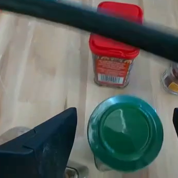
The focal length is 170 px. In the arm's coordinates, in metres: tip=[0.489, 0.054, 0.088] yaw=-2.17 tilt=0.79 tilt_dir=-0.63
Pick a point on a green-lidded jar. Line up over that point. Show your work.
Green-lidded jar: pixel (125, 131)
Going straight down, the gripper lands at: (126, 114)
Error right in the picture ~ -0.002 m
Error up in the picture ~ -0.013 m
Picture right, in the arm's axes = (cos(yaw), sin(yaw)) = (cos(-2.17), sin(-2.17)) = (-0.564, -0.826)
Picture up, in the arm's axes = (-sin(yaw), cos(yaw)) = (0.826, -0.564)
Move = error right * picture right + error up * picture up = -0.002 * (-0.564, -0.826) + (-0.013) * (0.826, -0.564) = (-0.010, 0.009) m
Goal = tip + move = (0.489, 0.054) + (-0.010, 0.009) = (0.479, 0.063) m
Length of the move = sqrt((-0.010)**2 + 0.009**2) = 0.013 m
Lined up already (within 0.02 m)? 0.013 < 0.02, so yes
